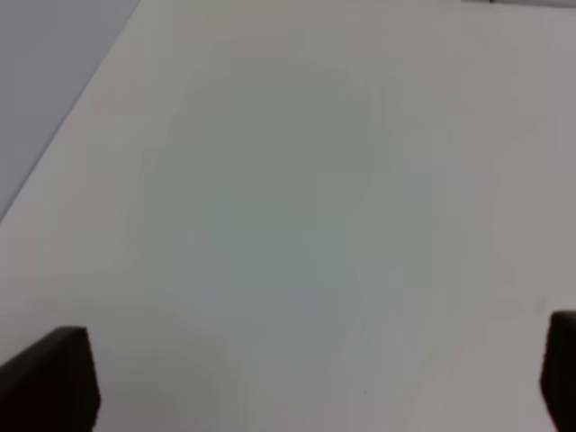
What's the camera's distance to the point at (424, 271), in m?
Around 0.371m.

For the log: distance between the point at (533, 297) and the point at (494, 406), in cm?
Around 8.1cm.

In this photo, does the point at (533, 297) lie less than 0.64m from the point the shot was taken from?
Yes.

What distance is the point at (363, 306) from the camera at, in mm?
Around 356mm.

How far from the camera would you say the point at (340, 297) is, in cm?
Around 36.0cm.

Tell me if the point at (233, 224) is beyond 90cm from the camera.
No.

